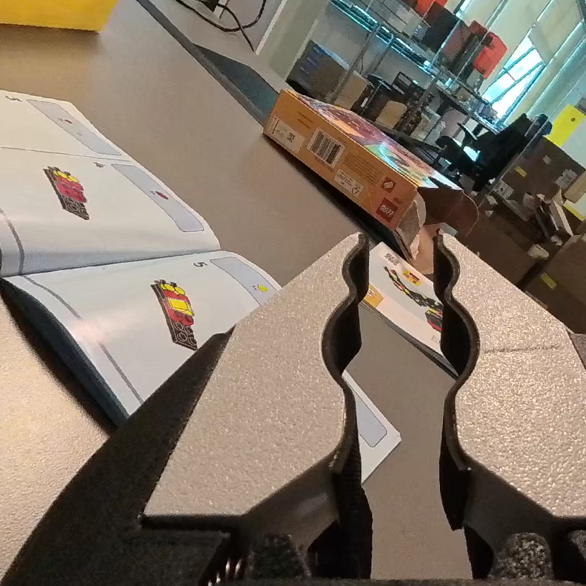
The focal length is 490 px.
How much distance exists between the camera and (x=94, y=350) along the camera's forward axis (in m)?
0.18

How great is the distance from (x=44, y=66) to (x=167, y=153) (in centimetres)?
8.7

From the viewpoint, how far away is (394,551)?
0.18m

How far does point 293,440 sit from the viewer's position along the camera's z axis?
0.251 ft

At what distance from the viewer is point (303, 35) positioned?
3.49 meters

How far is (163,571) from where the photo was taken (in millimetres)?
64

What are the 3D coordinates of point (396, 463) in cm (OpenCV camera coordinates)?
(4.8, 7.7, 21.5)

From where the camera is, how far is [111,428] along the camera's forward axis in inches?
6.71

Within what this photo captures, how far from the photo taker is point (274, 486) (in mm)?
70

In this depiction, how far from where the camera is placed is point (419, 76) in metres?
4.60

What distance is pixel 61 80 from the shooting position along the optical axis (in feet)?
1.10

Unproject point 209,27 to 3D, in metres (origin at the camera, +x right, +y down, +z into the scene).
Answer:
(-0.096, -0.340, 0.660)

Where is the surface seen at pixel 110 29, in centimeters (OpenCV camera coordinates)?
(-14.6, -22.4, 45.8)
